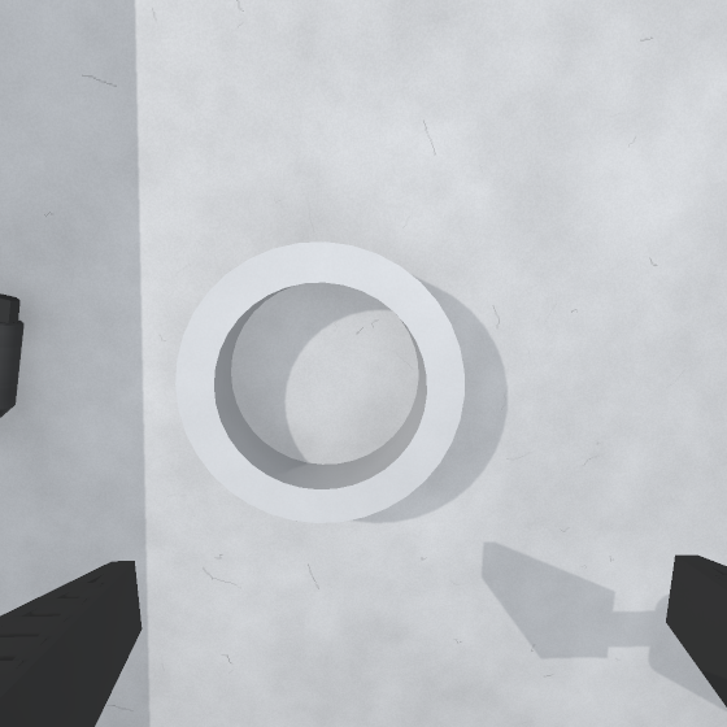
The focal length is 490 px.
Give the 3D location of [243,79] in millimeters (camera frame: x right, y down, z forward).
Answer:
(-44, -103, 177)

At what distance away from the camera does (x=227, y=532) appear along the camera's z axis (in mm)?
210

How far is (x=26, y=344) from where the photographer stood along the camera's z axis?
0.635 feet

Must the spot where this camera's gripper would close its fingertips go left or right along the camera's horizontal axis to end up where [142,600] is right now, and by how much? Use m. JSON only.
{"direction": "left", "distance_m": 0.106}

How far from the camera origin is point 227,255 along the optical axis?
0.19 meters

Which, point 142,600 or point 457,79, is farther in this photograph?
point 142,600

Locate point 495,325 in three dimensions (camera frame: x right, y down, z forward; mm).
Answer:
(53, -15, 195)

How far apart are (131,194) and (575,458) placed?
206mm

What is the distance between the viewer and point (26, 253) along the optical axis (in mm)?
187

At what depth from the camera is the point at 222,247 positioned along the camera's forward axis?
188 mm

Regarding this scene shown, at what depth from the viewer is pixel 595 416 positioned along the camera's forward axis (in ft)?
0.66

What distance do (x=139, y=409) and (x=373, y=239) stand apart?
117mm

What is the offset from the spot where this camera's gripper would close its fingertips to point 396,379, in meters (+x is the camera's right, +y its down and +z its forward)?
(0.005, -0.039, 0.100)

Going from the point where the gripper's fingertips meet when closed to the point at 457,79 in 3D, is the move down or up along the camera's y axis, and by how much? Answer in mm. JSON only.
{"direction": "up", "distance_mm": 149}

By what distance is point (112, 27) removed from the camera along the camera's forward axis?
17.3 cm

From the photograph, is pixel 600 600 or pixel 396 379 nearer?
pixel 396 379

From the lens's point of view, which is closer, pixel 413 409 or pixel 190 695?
pixel 413 409

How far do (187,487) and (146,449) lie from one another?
0.076 feet

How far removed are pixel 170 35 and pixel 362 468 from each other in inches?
6.83

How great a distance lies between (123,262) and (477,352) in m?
0.14

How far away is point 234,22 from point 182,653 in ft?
0.85

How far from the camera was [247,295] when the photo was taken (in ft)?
0.55

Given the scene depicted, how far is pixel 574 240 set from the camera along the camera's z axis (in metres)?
0.19

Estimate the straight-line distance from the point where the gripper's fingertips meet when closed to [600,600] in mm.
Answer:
166

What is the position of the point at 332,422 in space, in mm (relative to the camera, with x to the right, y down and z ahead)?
(-13, 24, 201)
